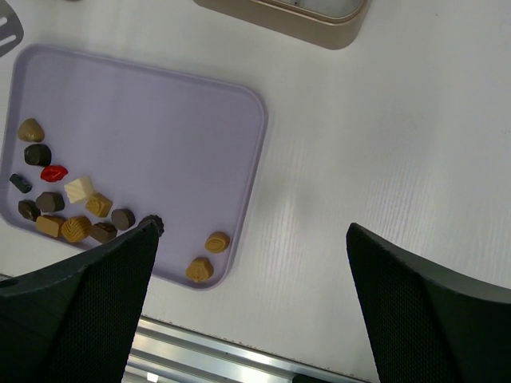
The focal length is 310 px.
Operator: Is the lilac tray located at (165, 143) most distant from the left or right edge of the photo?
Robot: right
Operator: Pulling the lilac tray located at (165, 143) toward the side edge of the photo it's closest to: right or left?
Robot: left
